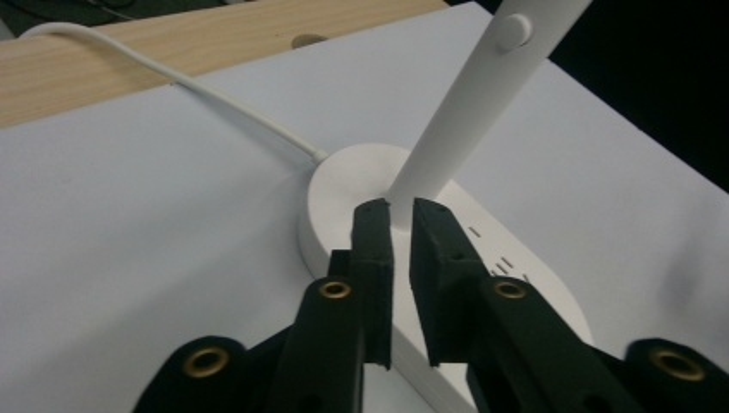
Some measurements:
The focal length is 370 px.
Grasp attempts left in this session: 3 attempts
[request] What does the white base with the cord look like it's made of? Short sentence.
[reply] It looks like smooth white plastic.
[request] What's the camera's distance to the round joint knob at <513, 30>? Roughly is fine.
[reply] approx. 11 cm
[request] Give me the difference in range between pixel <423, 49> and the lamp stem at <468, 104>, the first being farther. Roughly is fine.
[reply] approx. 24 cm
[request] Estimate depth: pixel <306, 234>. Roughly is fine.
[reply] approx. 19 cm
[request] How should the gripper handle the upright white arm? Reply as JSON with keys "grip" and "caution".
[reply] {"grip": "close gently around the sides of the arm", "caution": "avoid twisting it or pulling on the cable"}
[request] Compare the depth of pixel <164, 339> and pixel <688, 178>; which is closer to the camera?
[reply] pixel <164, 339>
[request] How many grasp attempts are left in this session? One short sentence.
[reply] There are 3 attempts left in this session.
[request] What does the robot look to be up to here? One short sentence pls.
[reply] The gripper seems to be reaching toward a white device with an upright arm, possibly to grasp or operate it.
